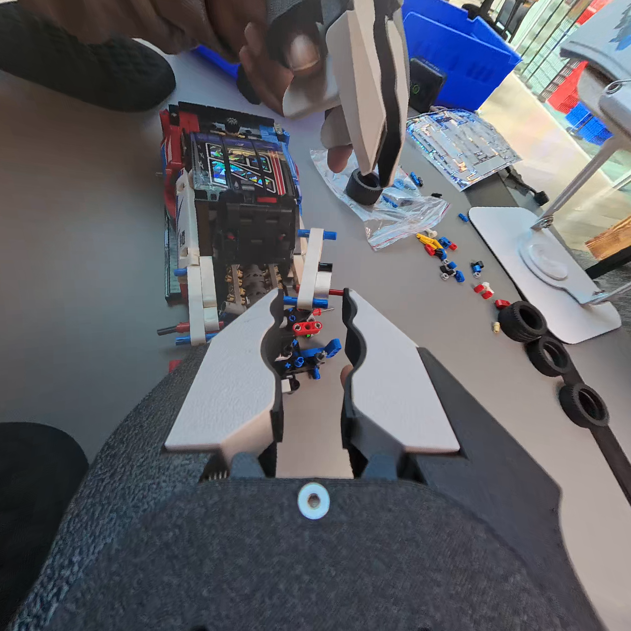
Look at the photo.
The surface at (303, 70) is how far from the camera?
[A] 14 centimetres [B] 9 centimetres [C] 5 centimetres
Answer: A
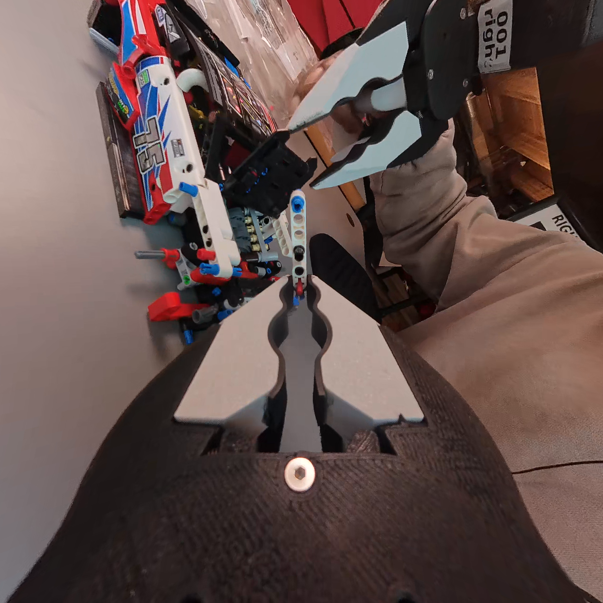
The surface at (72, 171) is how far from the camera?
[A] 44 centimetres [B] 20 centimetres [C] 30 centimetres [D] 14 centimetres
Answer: D
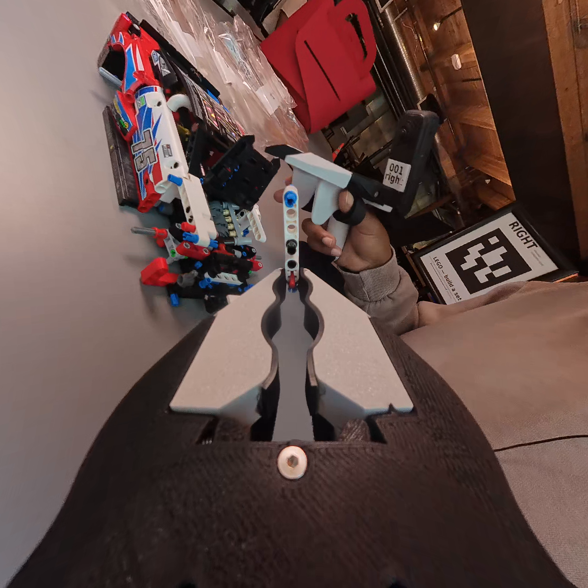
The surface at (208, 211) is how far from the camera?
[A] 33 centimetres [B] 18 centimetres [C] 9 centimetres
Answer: B
